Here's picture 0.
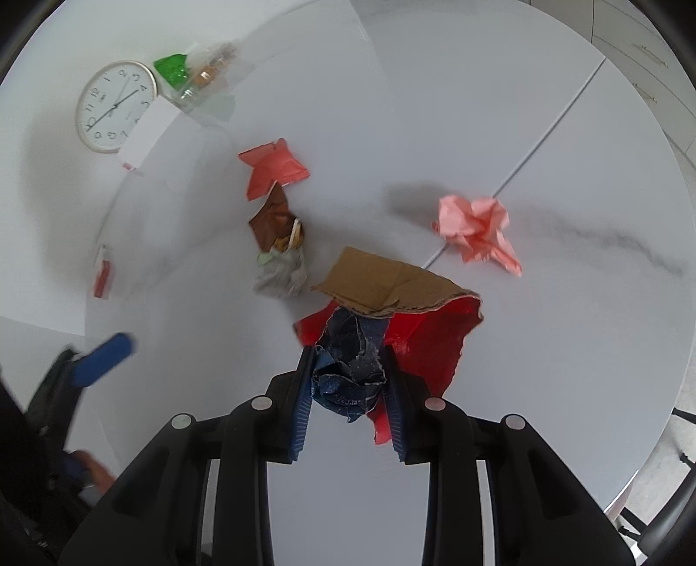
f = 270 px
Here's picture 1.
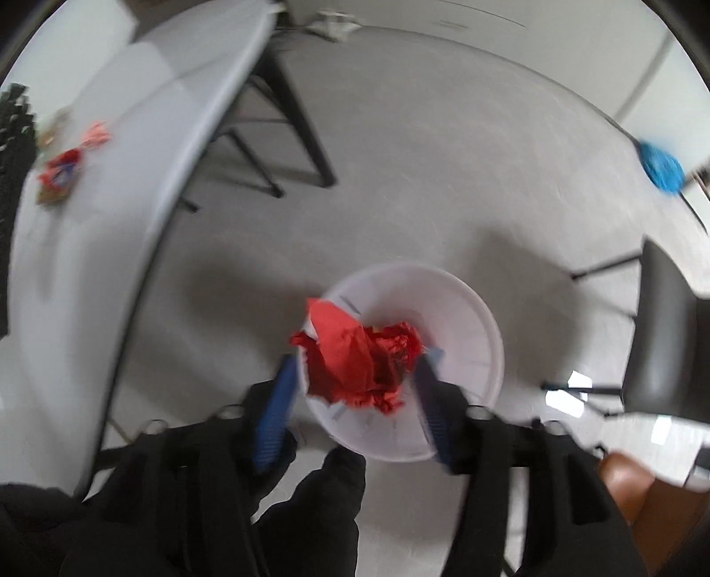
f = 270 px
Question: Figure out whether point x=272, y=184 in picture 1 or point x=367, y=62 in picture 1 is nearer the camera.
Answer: That would be point x=272, y=184 in picture 1.

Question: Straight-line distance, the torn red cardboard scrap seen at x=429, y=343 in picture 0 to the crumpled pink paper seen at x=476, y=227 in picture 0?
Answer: Close to 7.6 centimetres.

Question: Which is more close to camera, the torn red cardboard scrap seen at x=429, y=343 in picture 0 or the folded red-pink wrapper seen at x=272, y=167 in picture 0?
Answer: The torn red cardboard scrap is nearer the lens.

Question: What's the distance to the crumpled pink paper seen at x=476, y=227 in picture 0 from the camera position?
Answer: Somewhere near 14.5 centimetres.

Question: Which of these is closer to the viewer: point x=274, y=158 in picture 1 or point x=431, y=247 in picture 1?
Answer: It's point x=431, y=247 in picture 1.

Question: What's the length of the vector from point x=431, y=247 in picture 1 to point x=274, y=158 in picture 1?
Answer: ~72.9 centimetres

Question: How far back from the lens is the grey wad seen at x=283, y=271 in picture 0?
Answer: The camera is 19.1 centimetres from the grey wad seen at x=283, y=271 in picture 0.

